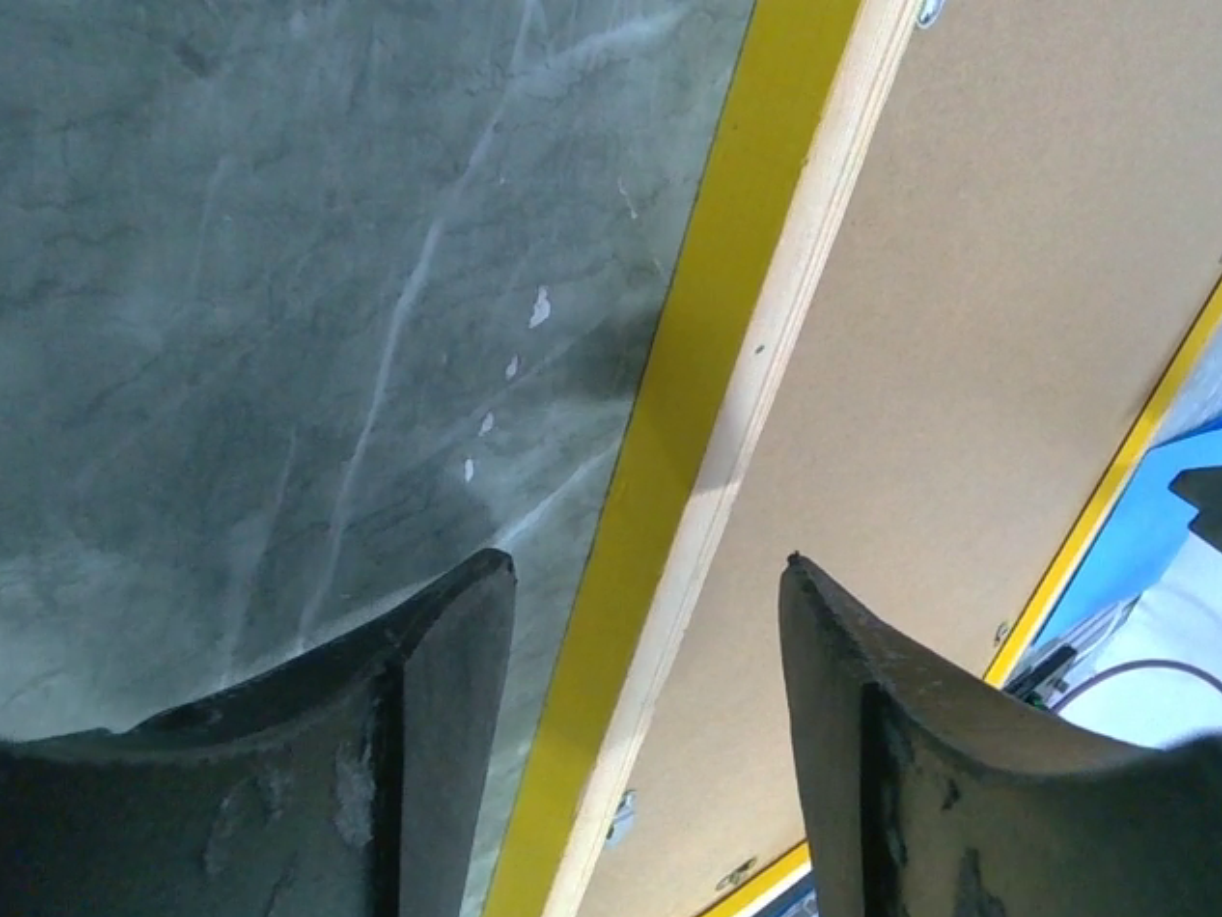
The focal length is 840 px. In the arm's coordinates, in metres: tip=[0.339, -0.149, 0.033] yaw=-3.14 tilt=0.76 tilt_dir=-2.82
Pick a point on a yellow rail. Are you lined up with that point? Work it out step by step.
Yellow rail: at (692, 389)
Going straight down, the gripper lands at: (563, 499)
Offset right in the picture ≈ 0.023 m
Offset up in the picture ≈ 0.021 m
Picture right, in the arm's axes = (cos(yaw), sin(yaw)) = (cos(-3.14), sin(-3.14)) = (-1.000, -0.002)
Picture up, in the arm's axes = (-sin(yaw), cos(yaw)) = (0.002, -1.000)
Move = offset right × picture right + offset up × picture up = 0.023 × (-1.000, -0.002) + 0.021 × (0.002, -1.000) = (-0.023, -0.021) m
Goal = tip + move = (0.339, -0.149) + (-0.023, -0.021) = (0.316, -0.170) m
Length of the move = √((-0.023)² + (-0.021)²) = 0.031 m
Lined up (within 0.02 m)? 0.031 ≥ 0.02, so no
